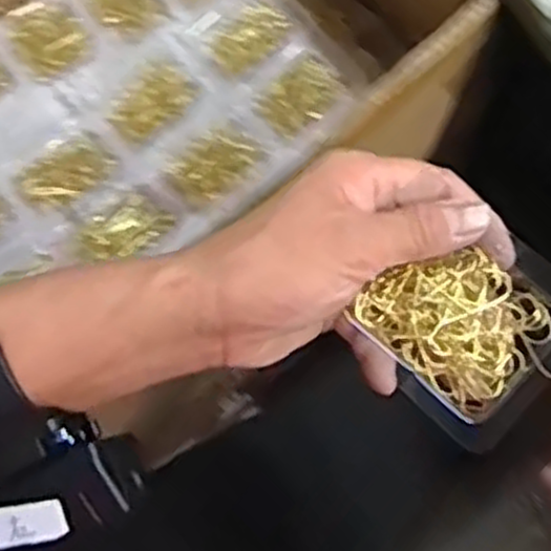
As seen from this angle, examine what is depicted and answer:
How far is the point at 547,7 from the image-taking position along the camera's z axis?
0.446 metres

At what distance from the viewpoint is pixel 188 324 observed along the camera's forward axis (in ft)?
1.008

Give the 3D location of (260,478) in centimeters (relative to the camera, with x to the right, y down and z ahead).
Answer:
(-1.0, 15.5, 66.1)

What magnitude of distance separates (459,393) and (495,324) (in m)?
0.030

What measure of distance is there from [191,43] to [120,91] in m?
0.068

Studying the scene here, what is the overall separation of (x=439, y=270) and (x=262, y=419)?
0.374m

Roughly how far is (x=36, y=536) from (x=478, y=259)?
0.195 m

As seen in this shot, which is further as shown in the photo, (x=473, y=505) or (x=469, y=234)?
(x=473, y=505)

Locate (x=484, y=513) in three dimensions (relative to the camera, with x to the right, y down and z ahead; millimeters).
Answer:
(274, 311, 1092)

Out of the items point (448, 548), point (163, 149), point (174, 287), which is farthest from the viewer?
point (448, 548)

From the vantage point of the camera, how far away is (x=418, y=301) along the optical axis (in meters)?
0.325

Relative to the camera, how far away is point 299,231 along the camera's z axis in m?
0.299

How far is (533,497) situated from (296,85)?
687mm

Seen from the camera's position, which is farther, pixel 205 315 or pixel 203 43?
pixel 203 43

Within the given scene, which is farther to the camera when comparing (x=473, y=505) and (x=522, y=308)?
(x=473, y=505)

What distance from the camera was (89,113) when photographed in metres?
0.664

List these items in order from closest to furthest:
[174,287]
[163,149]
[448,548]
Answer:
[174,287] → [163,149] → [448,548]

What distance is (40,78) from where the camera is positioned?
0.669 m

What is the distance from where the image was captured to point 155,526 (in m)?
0.653

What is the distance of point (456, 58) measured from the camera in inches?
19.17

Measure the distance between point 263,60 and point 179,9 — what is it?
0.093m

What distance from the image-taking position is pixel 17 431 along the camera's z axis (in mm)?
318

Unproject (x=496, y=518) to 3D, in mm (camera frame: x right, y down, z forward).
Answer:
(289, 316, 1083)
